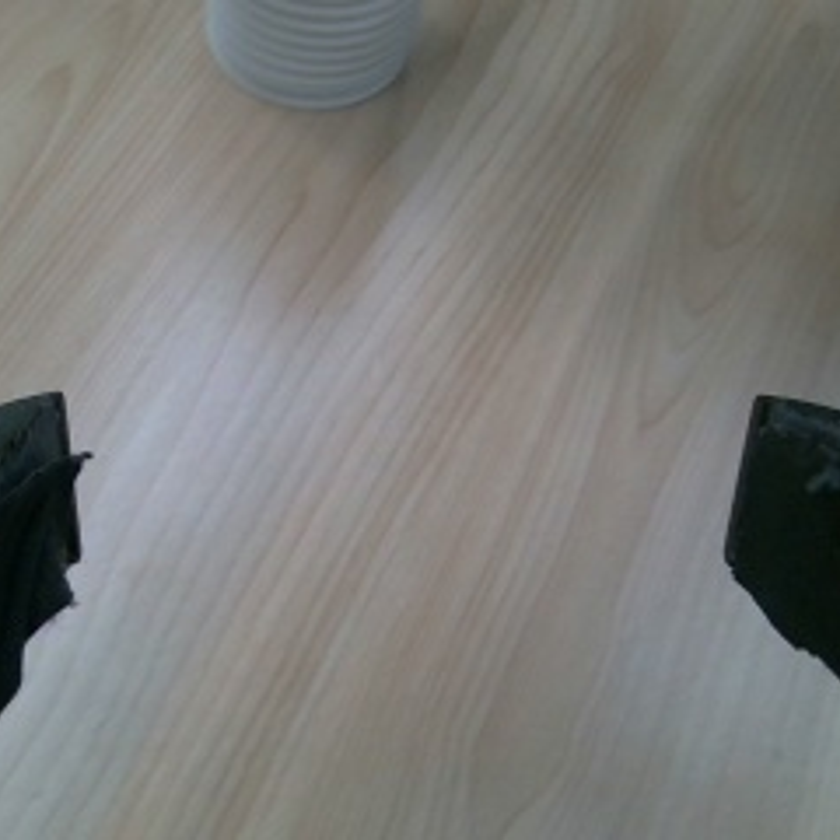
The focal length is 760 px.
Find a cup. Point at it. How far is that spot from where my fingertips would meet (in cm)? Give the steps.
Where the fingertips would meet: at (393, 433), depth ≈ 11.2 cm
Cup: at (313, 54), depth ≈ 24.2 cm
Ahead = object depth - fingertip depth = 24.2 - 11.2 = 13.0 cm
Right of the fingertips ≈ -1.4 cm
Down from the fingertips ≈ -11.9 cm
Straight-line distance = √(ahead² + right² + down²) = √(13.0² + (-1.4)² + (-11.9)²) = 17.7 cm
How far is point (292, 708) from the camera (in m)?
0.191
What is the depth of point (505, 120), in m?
0.267
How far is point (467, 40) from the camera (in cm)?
27.9
